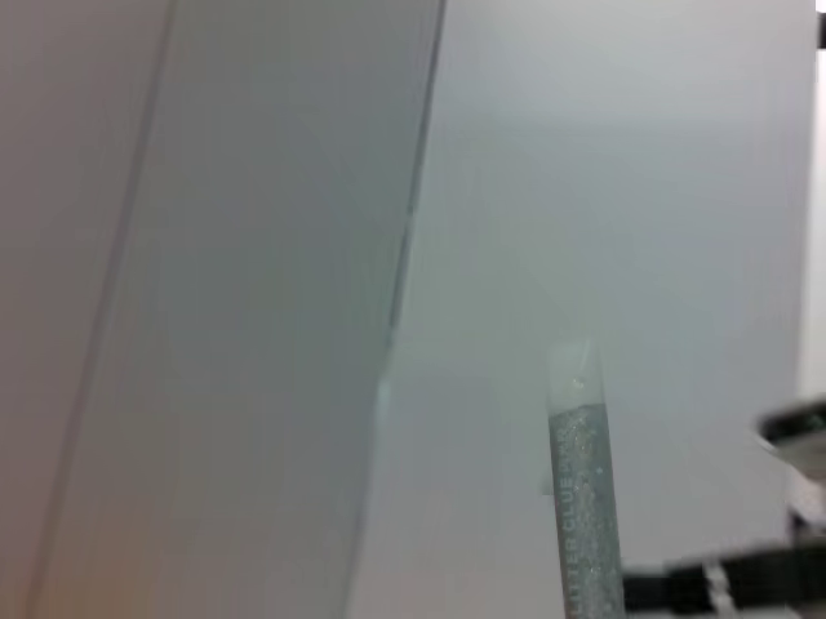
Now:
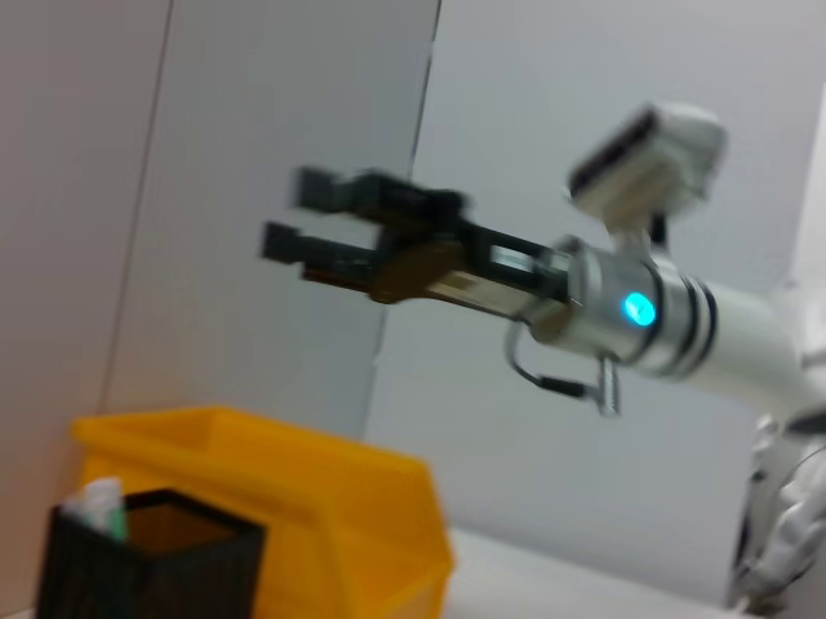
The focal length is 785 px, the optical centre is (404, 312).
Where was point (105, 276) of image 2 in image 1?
[29, 514]
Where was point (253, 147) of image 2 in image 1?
[211, 355]
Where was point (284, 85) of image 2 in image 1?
[247, 290]
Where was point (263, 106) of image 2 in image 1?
[223, 312]
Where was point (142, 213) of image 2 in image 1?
[78, 438]
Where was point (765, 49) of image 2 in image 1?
[739, 236]
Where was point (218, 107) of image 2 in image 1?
[172, 318]
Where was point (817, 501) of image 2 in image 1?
out of view
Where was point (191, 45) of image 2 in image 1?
[143, 258]
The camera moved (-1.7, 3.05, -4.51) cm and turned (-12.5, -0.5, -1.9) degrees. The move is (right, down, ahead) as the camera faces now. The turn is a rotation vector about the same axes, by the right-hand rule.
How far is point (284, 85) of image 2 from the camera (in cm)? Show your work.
In image 1: (247, 290)
Lens distortion: small
Without the rotation = (247, 290) rotated by (12.5, 0.5, 1.9) degrees = (253, 110)
Parallax in x = 253 − 284 = -31 px
Pixels from centre = 253 − 404 = -151 px
Depth = (focal length × move right − pixels from centre × move ahead) ÷ parallax = (785 × (-1.7) − (-151) × (-4.51)) ÷ (-31) = (-1334.5 − 681.01) ÷ (-31) = -2015.51 ÷ (-31) = 65.0 cm
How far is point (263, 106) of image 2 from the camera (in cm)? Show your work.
In image 1: (223, 312)
Lens distortion: small
Without the rotation = (223, 312) rotated by (12.5, 0.5, 1.9) degrees = (229, 132)
Parallax in x = 229 − 263 = -34 px
Pixels from centre = 229 − 404 = -175 px
Depth = (focal length × move right − pixels from centre × move ahead) ÷ parallax = (785 × (-1.7) − (-175) × (-4.51)) ÷ (-34) = (-1334.5 − 789.25) ÷ (-34) = -2123.75 ÷ (-34) = 62.5 cm
